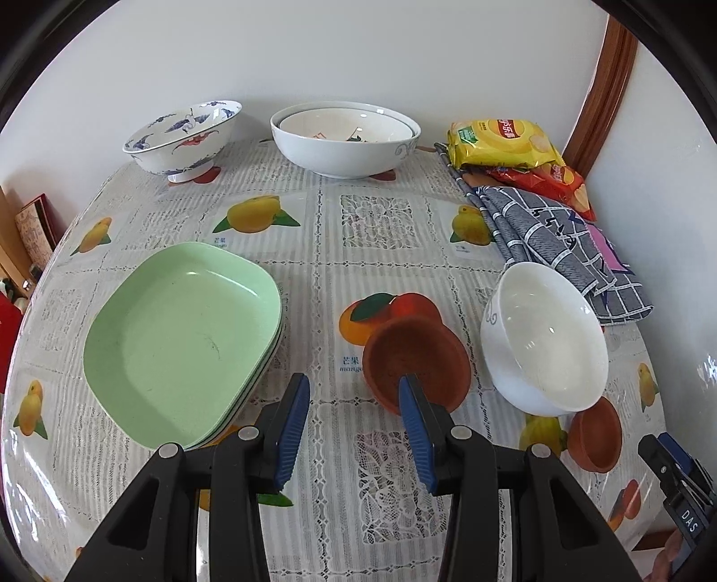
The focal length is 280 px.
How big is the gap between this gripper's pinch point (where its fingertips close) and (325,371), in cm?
6.2

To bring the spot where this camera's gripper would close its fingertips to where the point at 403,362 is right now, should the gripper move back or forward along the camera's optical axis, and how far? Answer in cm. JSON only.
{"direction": "forward", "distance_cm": 5.0}

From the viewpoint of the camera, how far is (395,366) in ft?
0.58

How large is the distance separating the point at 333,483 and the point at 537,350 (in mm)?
204

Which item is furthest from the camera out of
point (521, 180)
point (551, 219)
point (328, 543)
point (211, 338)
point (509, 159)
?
point (521, 180)

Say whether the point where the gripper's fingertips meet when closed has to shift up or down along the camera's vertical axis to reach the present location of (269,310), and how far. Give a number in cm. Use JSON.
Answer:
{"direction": "up", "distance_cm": 3.5}

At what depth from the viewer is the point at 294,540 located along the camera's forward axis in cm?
12.4

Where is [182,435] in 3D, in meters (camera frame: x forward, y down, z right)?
(0.137, 0.078, -0.109)

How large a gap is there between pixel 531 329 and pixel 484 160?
272 millimetres

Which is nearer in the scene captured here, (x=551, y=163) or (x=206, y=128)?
(x=206, y=128)

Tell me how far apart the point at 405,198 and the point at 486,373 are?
0.21m

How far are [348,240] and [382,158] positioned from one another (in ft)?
0.36

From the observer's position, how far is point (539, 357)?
0.21 metres

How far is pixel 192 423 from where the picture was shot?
0.14 meters

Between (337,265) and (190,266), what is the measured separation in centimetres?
12.8

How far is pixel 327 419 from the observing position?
17.1 cm

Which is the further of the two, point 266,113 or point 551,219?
point 266,113

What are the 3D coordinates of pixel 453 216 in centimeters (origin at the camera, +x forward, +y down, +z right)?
(29.8, -11.3, 11.8)

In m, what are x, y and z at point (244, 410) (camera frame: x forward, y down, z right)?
(0.166, 0.066, -0.073)

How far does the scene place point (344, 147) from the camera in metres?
0.25

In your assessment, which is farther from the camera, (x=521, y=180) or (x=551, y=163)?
(x=521, y=180)

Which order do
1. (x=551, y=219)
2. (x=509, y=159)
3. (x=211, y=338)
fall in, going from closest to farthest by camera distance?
1. (x=211, y=338)
2. (x=551, y=219)
3. (x=509, y=159)

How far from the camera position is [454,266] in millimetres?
257

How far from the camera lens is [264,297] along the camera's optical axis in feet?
0.59

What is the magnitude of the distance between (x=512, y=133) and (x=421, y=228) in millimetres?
253

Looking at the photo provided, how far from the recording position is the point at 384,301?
0.740 feet

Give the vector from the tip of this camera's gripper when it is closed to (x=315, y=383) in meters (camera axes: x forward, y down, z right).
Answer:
(0.053, 0.014, -0.026)
